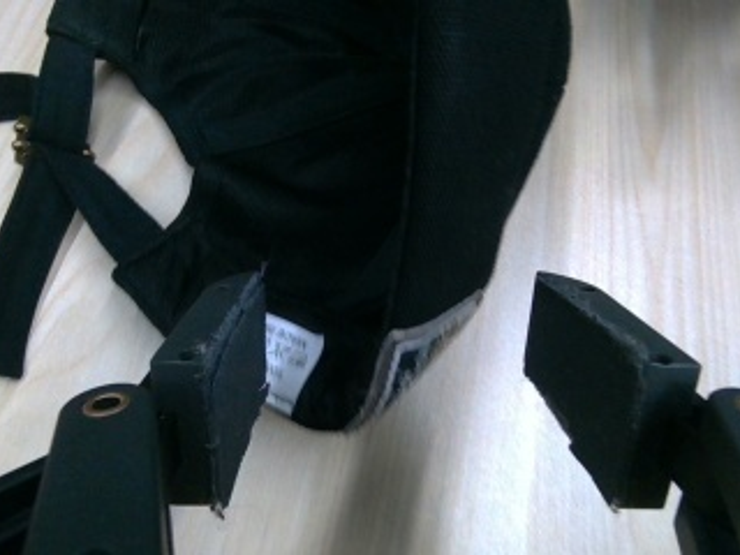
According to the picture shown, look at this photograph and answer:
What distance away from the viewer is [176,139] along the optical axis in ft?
0.62

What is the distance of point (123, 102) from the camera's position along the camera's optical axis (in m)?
0.20

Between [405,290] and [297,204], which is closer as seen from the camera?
[405,290]

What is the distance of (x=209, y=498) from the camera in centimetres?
7.1

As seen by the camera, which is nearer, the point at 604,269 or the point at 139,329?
the point at 139,329

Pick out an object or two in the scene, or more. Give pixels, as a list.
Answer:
- white label [292, 357]

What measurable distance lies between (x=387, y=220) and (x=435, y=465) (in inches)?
3.12

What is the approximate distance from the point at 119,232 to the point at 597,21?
0.23 m

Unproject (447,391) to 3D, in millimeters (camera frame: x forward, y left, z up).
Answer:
(151, -23, -34)

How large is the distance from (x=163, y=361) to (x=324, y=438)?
8.6cm

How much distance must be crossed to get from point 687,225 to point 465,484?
127mm

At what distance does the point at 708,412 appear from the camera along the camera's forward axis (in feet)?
0.22

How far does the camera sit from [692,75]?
0.736 feet

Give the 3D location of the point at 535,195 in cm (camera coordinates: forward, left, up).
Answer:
(18.8, -6.1, 3.0)

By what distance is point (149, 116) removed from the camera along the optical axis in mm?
194

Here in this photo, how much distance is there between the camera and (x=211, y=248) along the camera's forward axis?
16.7 centimetres

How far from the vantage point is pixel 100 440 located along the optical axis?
5.7 centimetres

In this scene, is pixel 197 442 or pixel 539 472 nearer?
pixel 197 442
